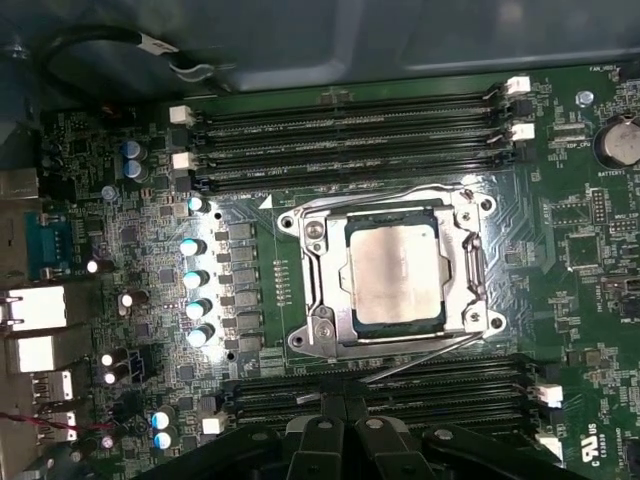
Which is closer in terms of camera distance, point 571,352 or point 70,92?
point 70,92

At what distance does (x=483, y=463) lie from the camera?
0.306ft

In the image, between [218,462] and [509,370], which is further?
[509,370]

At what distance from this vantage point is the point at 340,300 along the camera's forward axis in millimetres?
182

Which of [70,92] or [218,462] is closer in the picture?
[218,462]

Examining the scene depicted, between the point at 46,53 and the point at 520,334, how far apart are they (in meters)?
0.224

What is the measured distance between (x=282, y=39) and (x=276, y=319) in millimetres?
120

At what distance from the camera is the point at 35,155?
0.601 ft

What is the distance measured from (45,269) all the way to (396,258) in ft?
0.529

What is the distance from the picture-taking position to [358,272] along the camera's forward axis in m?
0.181

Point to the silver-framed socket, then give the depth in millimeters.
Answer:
[309, 291], 184 millimeters

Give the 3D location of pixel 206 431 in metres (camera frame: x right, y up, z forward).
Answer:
(-0.048, -0.080, 0.170)

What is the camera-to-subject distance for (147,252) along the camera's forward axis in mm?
188

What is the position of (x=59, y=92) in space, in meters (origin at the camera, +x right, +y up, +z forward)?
(-0.102, 0.060, 0.154)

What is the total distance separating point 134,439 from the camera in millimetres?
187

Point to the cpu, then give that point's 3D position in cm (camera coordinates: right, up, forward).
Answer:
(391, 272), at (3.3, -1.2, 18.1)

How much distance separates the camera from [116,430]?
181 millimetres

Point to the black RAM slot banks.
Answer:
(350, 125)

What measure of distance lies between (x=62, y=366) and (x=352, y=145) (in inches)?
6.45

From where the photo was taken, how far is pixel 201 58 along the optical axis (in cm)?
16.2
